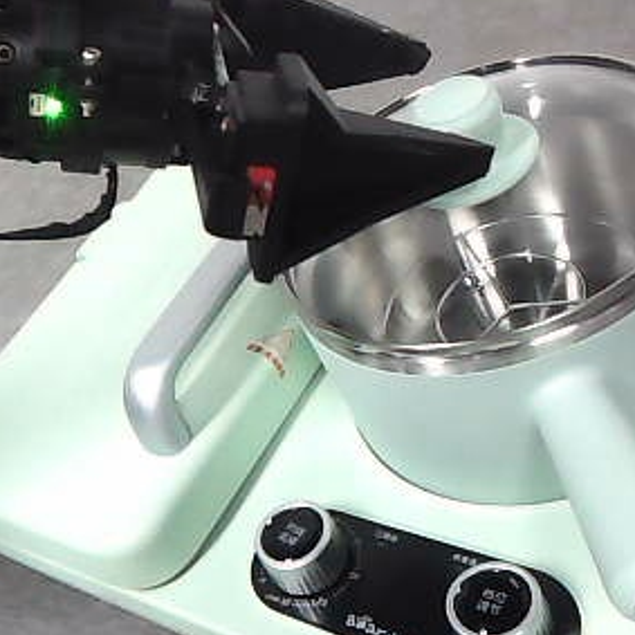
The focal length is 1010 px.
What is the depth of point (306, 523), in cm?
39.8
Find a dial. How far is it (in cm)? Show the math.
Pixel: (304, 553)
Opposite edges: (269, 516), (335, 582)
Span in pixels = √((335 − 269)² + (582 − 516)²) = 93 px
Actual span ≈ 3.8 cm
Depth = focal length × actual span / span in pixels = 1010 × 3.8 / 93 = 41.3 cm
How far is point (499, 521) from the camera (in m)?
0.39
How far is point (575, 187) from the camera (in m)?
0.39
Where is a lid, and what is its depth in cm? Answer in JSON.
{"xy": [597, 196], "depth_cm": 38.7}
